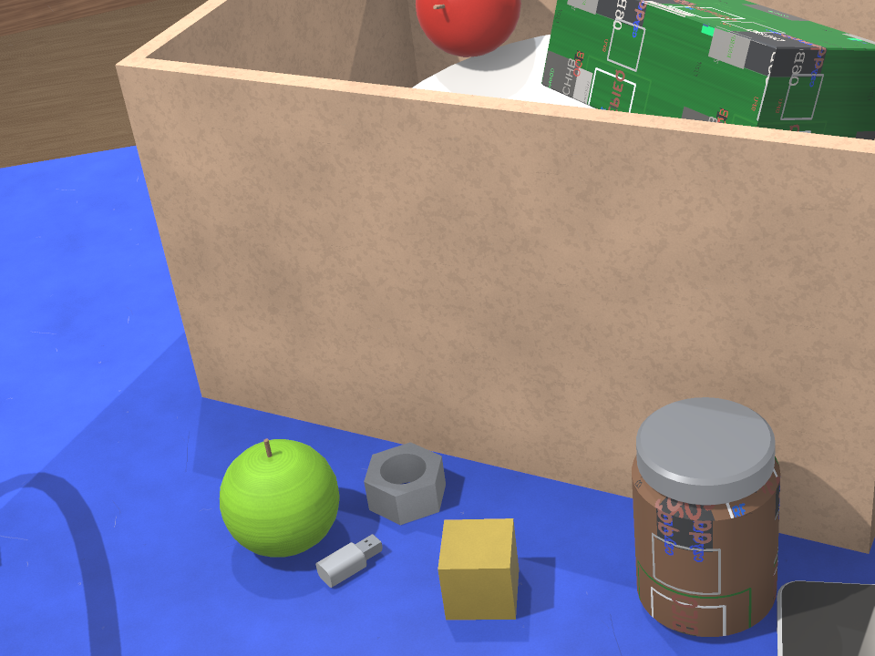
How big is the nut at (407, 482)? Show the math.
Real span ~ 4.3 cm
Opposite edges: (365, 490), (444, 476)
Span in pixels = sqrt((444 - 365)**2 + (490 - 476)**2) = 80 px
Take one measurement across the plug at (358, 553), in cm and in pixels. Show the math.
Real span ~ 3.6 cm
Opposite edges: (320, 577), (380, 541)
Span in pixels = sqrt((380 - 320)**2 + (577 - 541)**2) = 70 px
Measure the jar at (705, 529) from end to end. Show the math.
Real span ~ 11.0 cm
Opposite edges: (705, 397), (705, 636)
Span in pixels = 636 - 397 = 239 px
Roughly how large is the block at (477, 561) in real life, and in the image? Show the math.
Real span ~ 4.8 cm
Opposite edges: (477, 520), (478, 619)
Span in pixels = sqrt((478 - 477)**2 + (619 - 520)**2) = 99 px
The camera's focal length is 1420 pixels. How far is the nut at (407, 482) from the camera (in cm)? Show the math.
Depth = focal length * real span / span in pixels = 1420 * 4.3 / 80 = 76.3 cm
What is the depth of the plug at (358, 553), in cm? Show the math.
Depth = focal length * real span / span in pixels = 1420 * 3.6 / 70 = 73.0 cm
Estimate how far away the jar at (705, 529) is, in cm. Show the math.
Depth = focal length * real span / span in pixels = 1420 * 11.0 / 239 = 65.4 cm
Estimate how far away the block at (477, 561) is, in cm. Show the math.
Depth = focal length * real span / span in pixels = 1420 * 4.8 / 99 = 68.8 cm
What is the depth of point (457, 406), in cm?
77.0
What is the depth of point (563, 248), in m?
0.676
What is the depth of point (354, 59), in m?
0.937
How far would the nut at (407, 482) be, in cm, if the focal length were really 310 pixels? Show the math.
Depth = focal length * real span / span in pixels = 310 * 4.3 / 80 = 16.7 cm
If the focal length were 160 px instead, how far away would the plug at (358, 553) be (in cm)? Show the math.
Depth = focal length * real span / span in pixels = 160 * 3.6 / 70 = 8.2 cm
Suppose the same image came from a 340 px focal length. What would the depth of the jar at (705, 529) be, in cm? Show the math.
Depth = focal length * real span / span in pixels = 340 * 11.0 / 239 = 15.6 cm
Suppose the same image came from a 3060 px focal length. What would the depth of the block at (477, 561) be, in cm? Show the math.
Depth = focal length * real span / span in pixels = 3060 * 4.8 / 99 = 148.4 cm
